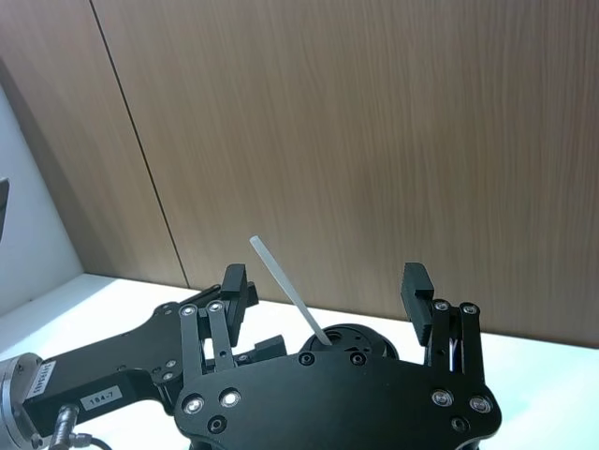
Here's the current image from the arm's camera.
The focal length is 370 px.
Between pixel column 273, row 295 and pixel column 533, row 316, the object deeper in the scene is pixel column 273, row 295.
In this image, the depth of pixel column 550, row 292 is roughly 15 in.
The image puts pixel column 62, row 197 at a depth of 36 in.
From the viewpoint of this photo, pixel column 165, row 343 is 9 in away.
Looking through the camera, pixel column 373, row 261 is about 18 in away.
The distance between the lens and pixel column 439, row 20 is 13 in.
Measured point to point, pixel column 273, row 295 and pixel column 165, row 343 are 15 in apart.
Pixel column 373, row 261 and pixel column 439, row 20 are 11 in apart.
